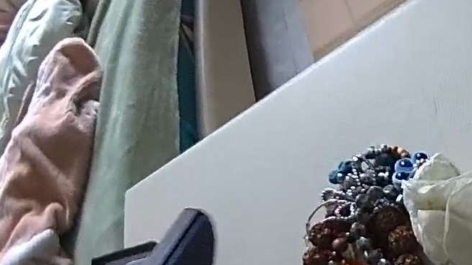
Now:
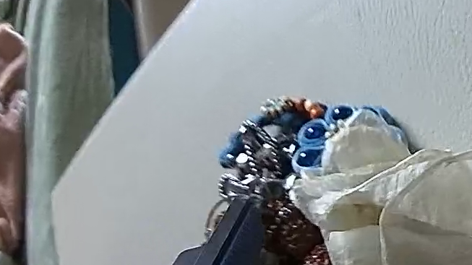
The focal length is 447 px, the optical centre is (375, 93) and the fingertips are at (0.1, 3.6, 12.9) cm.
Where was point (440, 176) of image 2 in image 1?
out of view
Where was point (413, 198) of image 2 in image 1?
[462, 195]
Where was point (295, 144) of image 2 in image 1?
[390, 171]
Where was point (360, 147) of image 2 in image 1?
[437, 170]
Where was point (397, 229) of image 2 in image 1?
[451, 213]
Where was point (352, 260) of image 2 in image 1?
[428, 225]
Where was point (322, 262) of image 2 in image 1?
[402, 233]
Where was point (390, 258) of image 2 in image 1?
[448, 225]
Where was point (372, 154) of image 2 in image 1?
[443, 175]
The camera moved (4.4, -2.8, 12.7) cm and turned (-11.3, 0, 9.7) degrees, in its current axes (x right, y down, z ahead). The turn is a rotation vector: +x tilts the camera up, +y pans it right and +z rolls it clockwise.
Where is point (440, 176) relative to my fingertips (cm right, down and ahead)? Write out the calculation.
Same point in image 1: out of view, so can't triangulate
Depth ≈ 11.6 cm
Right of the camera = (x - centre x) * depth / focal length = (440 - 375) * 11.6 / 447 = 1.7 cm
Down from the camera = (y - centre y) * depth / focal length = (176 - 93) * 11.6 / 447 = 2.2 cm
From the fingertips = (right, down, depth) - fingertips = (1.7, 2.2, 11.6) - (0.1, 3.6, 12.9) = (1.6, -1.4, -1.3) cm
Would closing now pinch that exact spot? maybe
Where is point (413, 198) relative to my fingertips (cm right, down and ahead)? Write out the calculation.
Same point in image 1: (462, 195)
Lens distortion: small
Corrected for the turn = (462, 195) rotated by (11.3, 0, -9.7) degrees = (468, 90)
Parallax in y = 90 - 198 = -108 px
Pixels from centre = 90 - 93 = -3 px
Depth = (focal length * move down - pixels from centre * move ahead) / parallax = (447 * (-2.8) - (-3) * 12.7) / (-108) = (-1251.6 - (-38.1)) / (-108) = -1213.5 / (-108) = 11.2 cm
Right of the camera = (x - centre x) * depth / focal length = (413 - 375) * 11.2 / 447 = 1.0 cm
Down from the camera = (y - centre y) * depth / focal length = (198 - 93) * 11.2 / 447 = 2.6 cm
From the fingertips = (right, down, depth) - fingertips = (1.0, 2.6, 11.2) - (0.1, 3.6, 12.9) = (0.9, -1.0, -1.7) cm
Would closing now pinch that exact spot? maybe
